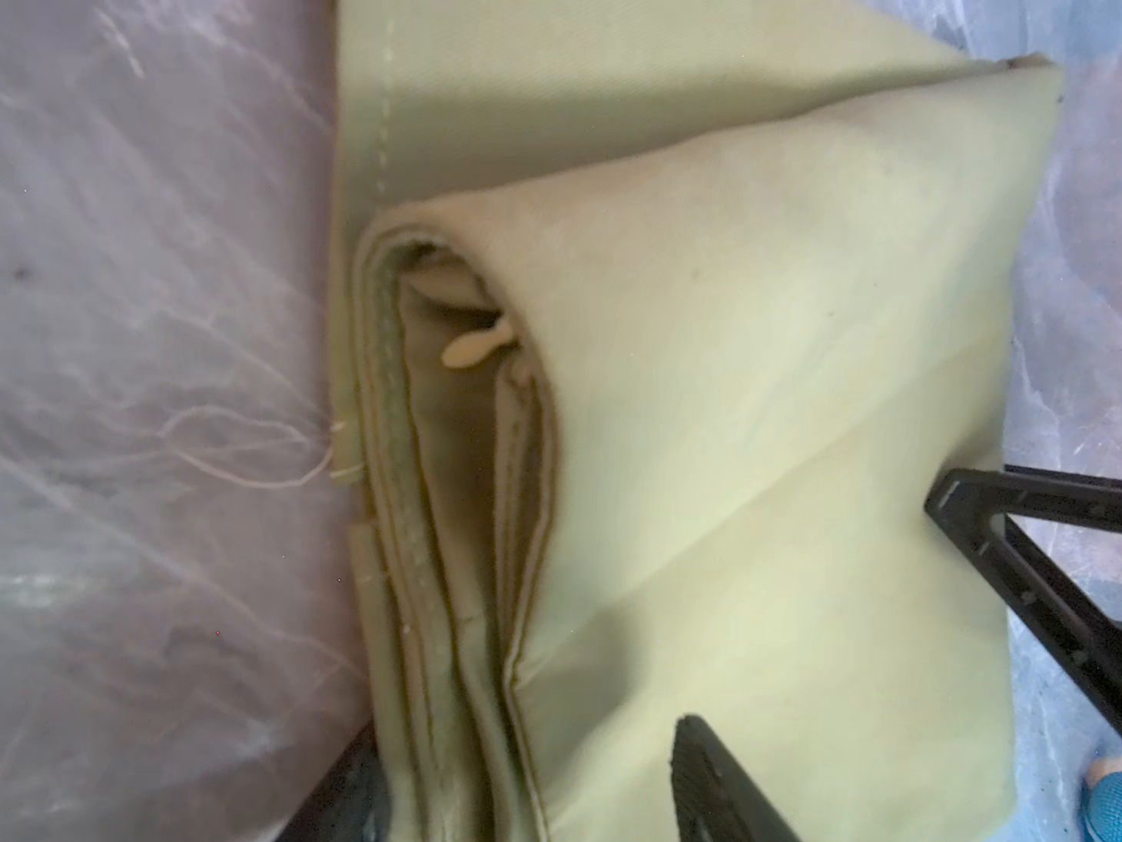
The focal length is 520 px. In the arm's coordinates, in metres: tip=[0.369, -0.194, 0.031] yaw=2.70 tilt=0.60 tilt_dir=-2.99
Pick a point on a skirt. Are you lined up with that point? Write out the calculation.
Skirt: at (733, 399)
Going straight down, the gripper lands at: (538, 745)
Gap right in the picture ≈ 0.029 m
Gap up in the picture ≈ 0.059 m
Picture right, in the arm's axes = (cos(yaw), sin(yaw)) = (cos(2.70), sin(2.70)) = (-0.904, 0.427)
Picture up, in the arm's axes = (-sin(yaw), cos(yaw)) = (-0.427, -0.904)
Move = gap right × picture right + gap up × picture up = 0.029 × (-0.904, 0.427) + 0.059 × (-0.427, -0.904) = (-0.051, -0.041) m
Goal = tip + move = (0.369, -0.194) + (-0.051, -0.041) = (0.318, -0.235) m
Length of the move = √((-0.051)² + (-0.041)²) = 0.065 m
Lined up (within 0.02 m)? 0.065 ≥ 0.02, so no
